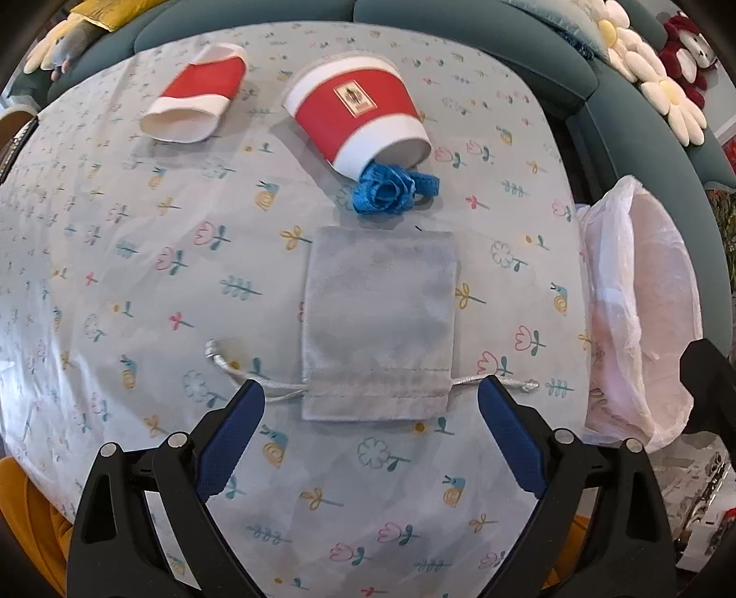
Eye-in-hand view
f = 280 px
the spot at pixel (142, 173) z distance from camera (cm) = 15
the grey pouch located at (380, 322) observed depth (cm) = 14
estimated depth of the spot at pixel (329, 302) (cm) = 14
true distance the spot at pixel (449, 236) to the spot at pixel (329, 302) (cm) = 8
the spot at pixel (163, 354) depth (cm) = 12
